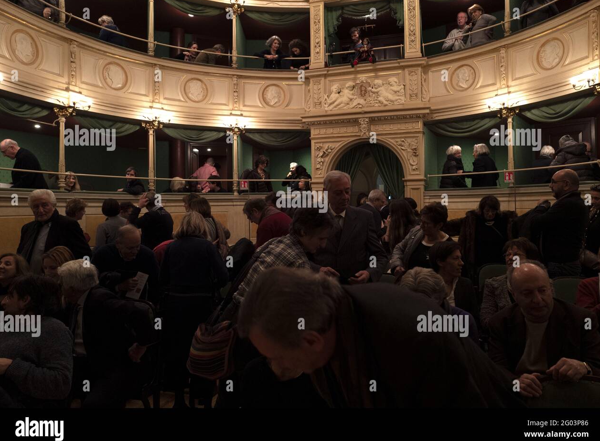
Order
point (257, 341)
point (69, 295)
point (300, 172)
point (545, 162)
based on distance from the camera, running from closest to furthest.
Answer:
point (257, 341)
point (69, 295)
point (545, 162)
point (300, 172)

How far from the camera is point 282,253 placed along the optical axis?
7.78 feet

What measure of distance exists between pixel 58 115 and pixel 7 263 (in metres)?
7.44

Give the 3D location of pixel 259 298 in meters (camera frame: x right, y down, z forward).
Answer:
(-0.10, 0.19, 1.09)

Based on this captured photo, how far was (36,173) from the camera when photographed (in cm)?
689

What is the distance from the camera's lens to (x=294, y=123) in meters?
11.6

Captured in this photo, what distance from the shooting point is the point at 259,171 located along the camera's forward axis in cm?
1022

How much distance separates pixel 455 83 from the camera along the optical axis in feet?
33.7

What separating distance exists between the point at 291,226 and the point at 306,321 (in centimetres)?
145

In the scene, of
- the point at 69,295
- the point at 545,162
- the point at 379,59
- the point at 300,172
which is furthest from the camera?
the point at 379,59

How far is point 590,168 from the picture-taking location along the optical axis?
297 inches

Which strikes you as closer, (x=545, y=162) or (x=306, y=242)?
(x=306, y=242)

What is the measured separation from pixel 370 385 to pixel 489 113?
10004 millimetres

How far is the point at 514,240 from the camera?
125 inches

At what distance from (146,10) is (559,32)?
952cm

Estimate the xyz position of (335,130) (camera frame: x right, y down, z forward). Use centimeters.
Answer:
(85, -218, 1107)

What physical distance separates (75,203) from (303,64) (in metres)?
8.89

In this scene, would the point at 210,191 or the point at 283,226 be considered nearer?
the point at 283,226

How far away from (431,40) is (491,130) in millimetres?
3420

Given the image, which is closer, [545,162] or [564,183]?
[564,183]

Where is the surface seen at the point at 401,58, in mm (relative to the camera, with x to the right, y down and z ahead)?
(2412, -3852, 10851)

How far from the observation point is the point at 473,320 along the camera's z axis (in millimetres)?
2287

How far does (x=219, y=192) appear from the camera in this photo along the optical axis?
10.7m
